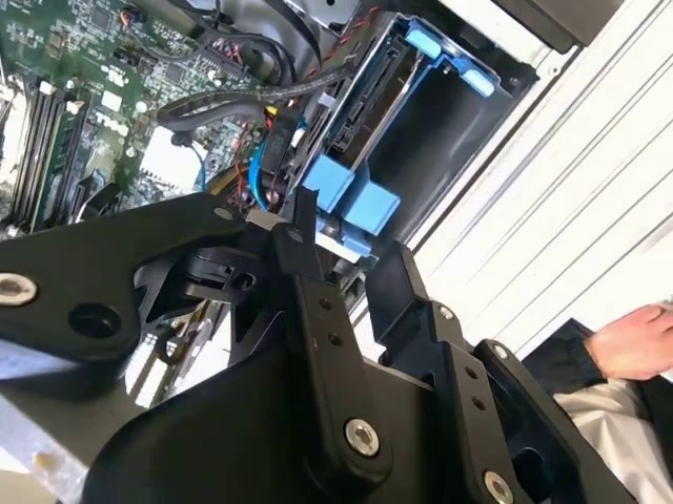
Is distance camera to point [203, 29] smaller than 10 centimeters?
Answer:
no
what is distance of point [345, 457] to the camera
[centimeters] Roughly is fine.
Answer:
Close to 6 centimeters.
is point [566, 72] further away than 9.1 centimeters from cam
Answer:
yes
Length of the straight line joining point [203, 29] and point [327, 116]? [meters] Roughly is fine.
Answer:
Roughly 0.15 meters in a straight line.
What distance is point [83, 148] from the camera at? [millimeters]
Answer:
It's 347 millimeters away.
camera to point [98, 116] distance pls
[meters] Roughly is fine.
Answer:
It's about 0.33 meters away.
